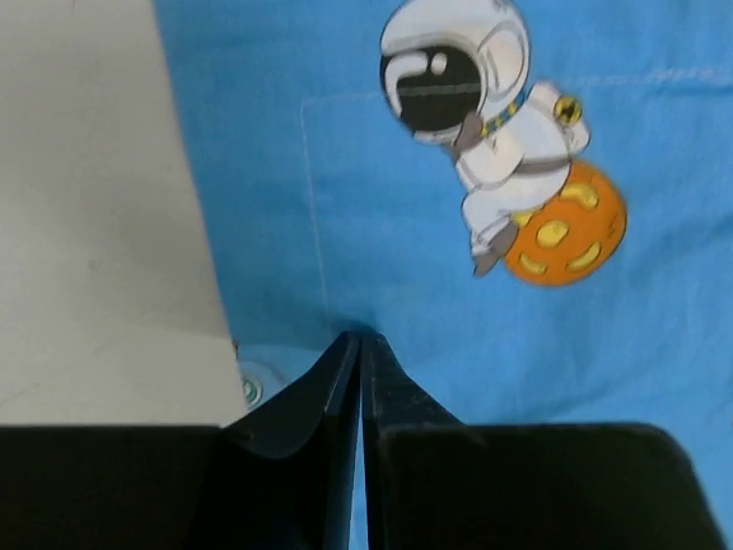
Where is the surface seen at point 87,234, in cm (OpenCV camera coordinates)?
(-7.3, -1.0, 13.2)

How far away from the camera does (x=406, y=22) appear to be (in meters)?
0.116

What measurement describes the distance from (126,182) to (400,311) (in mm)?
80

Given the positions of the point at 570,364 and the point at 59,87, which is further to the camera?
the point at 570,364

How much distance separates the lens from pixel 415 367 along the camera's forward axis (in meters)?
0.150

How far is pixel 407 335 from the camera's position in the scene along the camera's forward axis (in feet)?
0.481

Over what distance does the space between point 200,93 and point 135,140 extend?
2.0 cm

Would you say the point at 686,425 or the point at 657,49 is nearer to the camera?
the point at 657,49

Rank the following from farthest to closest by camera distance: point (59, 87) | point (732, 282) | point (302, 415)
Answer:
1. point (732, 282)
2. point (59, 87)
3. point (302, 415)

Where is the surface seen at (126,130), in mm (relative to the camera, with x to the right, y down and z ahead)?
(-58, -35, 122)

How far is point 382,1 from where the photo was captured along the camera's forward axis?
114mm

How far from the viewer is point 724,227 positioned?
0.446ft

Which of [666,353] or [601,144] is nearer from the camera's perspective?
[601,144]

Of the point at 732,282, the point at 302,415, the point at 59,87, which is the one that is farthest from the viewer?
the point at 732,282

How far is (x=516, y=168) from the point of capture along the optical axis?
13.0cm

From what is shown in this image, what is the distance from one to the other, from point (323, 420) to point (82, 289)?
0.306 ft

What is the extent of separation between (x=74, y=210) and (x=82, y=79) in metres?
0.033

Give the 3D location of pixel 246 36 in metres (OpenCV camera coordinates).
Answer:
(-0.027, -0.054, 0.115)

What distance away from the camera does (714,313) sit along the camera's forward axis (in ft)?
0.474

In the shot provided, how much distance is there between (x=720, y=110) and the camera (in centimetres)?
12.5

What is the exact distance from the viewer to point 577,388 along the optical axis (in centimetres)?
15.3

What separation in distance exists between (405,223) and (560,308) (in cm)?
5.3

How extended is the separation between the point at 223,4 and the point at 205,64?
13 millimetres
